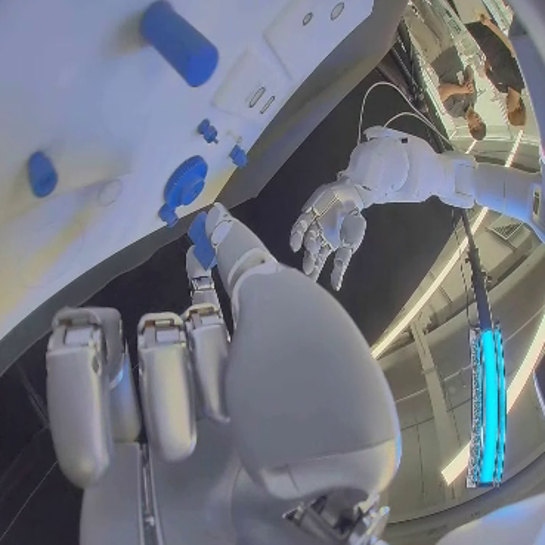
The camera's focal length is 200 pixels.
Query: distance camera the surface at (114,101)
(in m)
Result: The surface at (114,101) sits about 0.070 metres away.
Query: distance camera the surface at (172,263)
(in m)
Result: The surface at (172,263) sits about 0.782 metres away.
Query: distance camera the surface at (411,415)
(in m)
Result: The surface at (411,415) sits about 2.095 metres away.
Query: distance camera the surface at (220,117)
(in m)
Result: The surface at (220,117) sits about 0.184 metres away.
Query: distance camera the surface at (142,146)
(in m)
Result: The surface at (142,146) sits about 0.119 metres away.
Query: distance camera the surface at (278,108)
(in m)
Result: The surface at (278,108) sits about 0.273 metres away.
